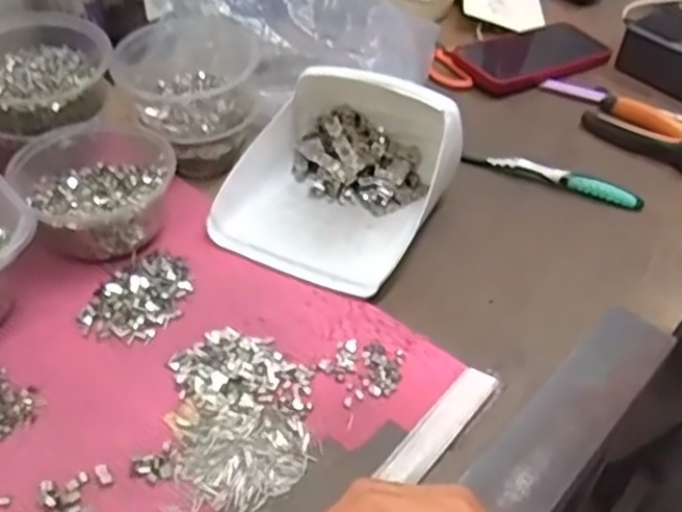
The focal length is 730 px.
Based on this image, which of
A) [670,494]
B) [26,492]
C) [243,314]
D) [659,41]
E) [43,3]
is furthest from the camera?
[670,494]

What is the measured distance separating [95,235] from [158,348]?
9.2cm

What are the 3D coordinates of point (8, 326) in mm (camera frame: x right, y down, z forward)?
(-223, 47, 490)

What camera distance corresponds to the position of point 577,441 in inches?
17.62

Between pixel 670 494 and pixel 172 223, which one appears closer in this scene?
pixel 172 223

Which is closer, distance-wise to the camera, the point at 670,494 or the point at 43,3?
the point at 43,3

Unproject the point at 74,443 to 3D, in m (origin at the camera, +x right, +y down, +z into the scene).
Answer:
(-0.156, 0.109, 0.425)

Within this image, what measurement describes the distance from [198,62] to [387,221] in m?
0.231

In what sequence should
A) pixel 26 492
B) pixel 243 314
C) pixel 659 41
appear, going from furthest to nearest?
pixel 659 41 → pixel 243 314 → pixel 26 492

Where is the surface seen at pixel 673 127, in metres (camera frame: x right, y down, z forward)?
(0.300, -0.116, 0.663)

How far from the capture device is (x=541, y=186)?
0.625m

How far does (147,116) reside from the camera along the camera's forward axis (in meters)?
0.597

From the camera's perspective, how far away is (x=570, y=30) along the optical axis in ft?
2.711

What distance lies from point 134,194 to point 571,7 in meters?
0.584

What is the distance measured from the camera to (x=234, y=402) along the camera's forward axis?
445mm

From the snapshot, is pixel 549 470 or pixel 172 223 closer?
pixel 549 470

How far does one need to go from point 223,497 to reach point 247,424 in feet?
0.155

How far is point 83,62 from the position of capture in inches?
23.43

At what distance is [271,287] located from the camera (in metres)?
0.520

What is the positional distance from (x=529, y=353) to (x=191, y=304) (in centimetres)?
23.3

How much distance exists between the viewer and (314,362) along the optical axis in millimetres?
471

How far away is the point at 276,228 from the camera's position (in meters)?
0.571

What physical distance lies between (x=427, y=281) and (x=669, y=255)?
0.652ft
